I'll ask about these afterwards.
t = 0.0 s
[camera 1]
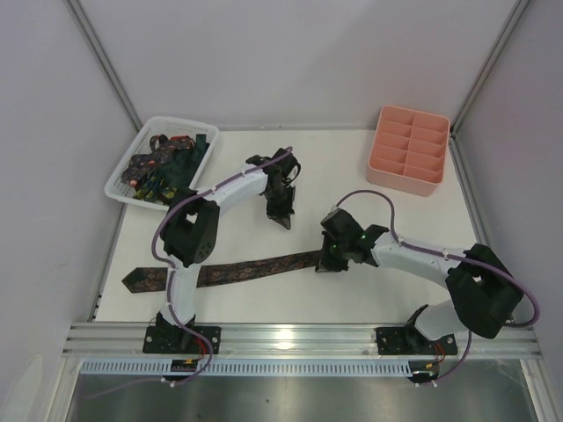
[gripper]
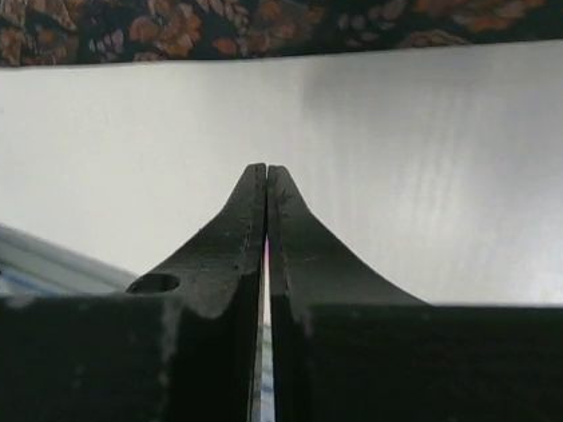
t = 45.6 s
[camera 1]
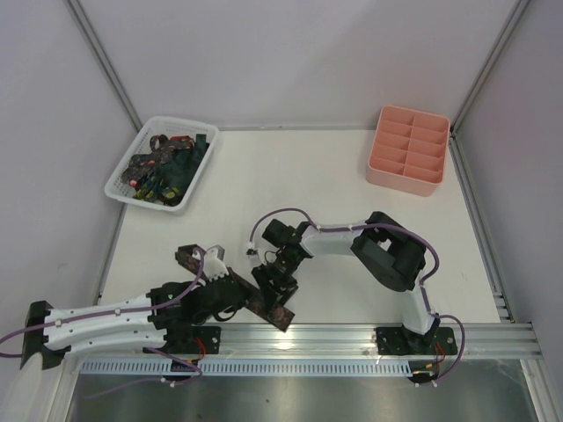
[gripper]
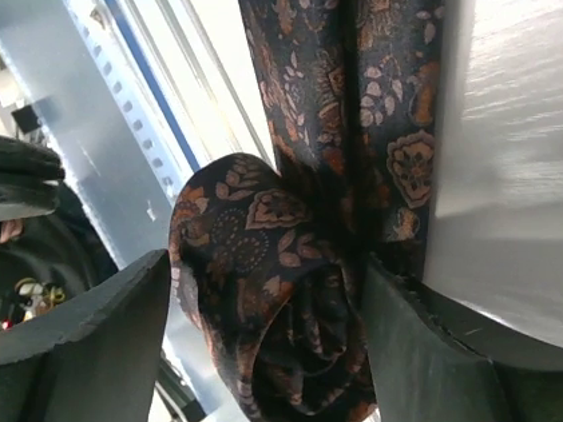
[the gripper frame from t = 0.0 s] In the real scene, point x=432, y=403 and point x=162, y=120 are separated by 164 mm, point to point.
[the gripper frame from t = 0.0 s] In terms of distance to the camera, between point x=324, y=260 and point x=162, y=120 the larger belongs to point x=162, y=120.
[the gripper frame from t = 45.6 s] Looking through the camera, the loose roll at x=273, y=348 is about 132 mm away.
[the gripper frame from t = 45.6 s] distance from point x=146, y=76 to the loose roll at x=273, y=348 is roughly 143 mm
